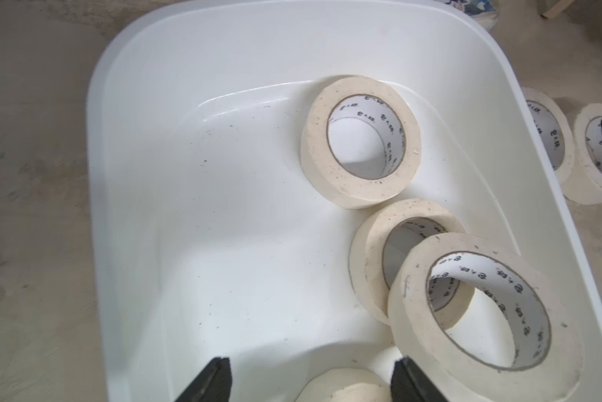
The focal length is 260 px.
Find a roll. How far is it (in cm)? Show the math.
Pixel: (360, 98)
Edge pixels: (336, 203), (387, 85)
Size in pixels = √((387 - 336)² + (203 - 85)²) = 129 px
True size ≈ 12.0 cm
Distance = focal length · true size / size in pixels = 260 · 12.0 / 129 = 24.2 cm
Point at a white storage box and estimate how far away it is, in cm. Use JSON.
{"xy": [222, 241], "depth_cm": 22.8}
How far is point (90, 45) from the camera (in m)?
0.236
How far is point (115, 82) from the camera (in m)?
0.155
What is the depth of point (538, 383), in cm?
15.1
